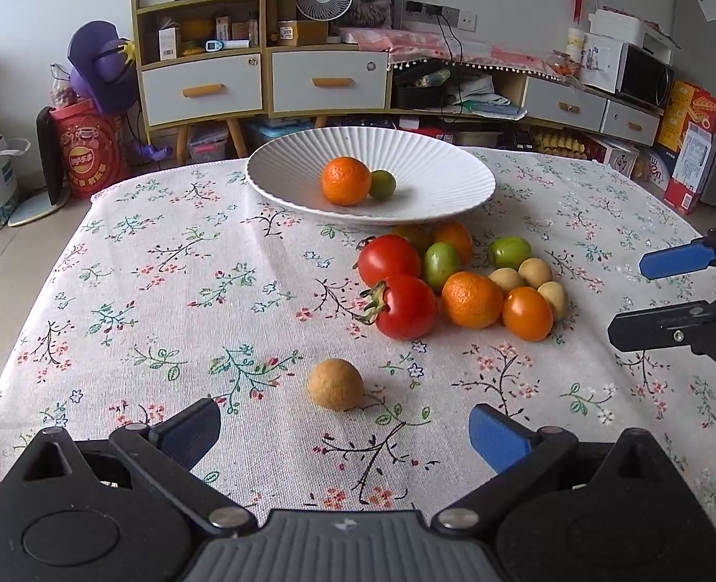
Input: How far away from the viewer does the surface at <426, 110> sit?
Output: about 1.163 meters
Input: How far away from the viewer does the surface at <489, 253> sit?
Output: about 0.267 meters
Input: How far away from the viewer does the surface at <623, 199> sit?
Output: about 0.424 meters
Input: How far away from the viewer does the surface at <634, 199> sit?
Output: about 0.432 meters
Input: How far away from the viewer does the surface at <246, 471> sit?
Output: about 0.149 meters
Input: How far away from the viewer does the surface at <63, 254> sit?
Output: about 0.274 meters
